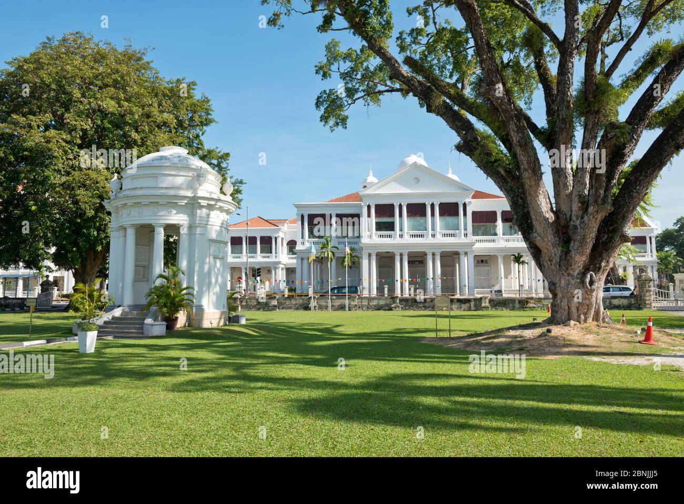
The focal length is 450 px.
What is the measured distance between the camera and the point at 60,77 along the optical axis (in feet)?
69.5

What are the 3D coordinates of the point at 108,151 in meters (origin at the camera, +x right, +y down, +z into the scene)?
(-11.72, -5.01, 22.44)

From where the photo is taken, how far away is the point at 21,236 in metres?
20.5

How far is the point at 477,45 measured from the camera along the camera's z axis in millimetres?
11234

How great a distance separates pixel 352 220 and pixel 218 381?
4031 centimetres

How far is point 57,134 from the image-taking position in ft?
66.1

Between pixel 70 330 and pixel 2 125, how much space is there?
10.9m

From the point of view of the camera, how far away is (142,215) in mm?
16375

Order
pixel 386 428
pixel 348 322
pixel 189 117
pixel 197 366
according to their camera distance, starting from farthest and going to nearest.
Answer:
pixel 189 117 → pixel 348 322 → pixel 197 366 → pixel 386 428

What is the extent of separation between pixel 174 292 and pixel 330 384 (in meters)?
9.93

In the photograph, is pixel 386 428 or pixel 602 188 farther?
pixel 602 188

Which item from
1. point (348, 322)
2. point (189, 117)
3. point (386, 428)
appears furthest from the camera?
point (189, 117)

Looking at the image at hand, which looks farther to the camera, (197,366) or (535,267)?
(535,267)

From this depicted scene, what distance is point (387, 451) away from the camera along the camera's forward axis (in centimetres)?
409

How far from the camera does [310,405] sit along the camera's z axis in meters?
5.69

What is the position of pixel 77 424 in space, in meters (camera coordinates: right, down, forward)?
(-2.95, 1.92, 4.99)

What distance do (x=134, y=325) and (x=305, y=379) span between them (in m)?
9.93

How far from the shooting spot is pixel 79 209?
68.0ft

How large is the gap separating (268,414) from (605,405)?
416 centimetres

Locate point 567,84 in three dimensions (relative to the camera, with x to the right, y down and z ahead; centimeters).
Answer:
(595, -443, 1182)

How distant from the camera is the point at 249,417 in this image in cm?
519

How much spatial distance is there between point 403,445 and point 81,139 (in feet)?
77.6
